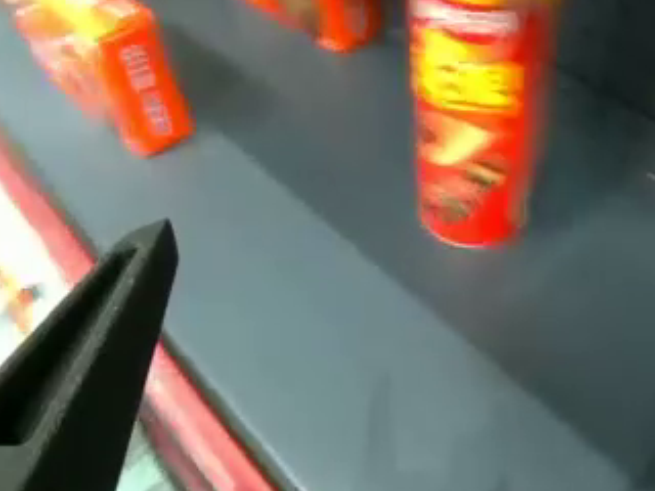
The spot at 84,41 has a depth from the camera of 44.4 cm.
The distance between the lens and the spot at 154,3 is 64.4 cm.
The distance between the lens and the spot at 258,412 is 36.6 cm.
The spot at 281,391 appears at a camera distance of 37.2 cm.
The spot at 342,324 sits 39.4 cm from the camera.
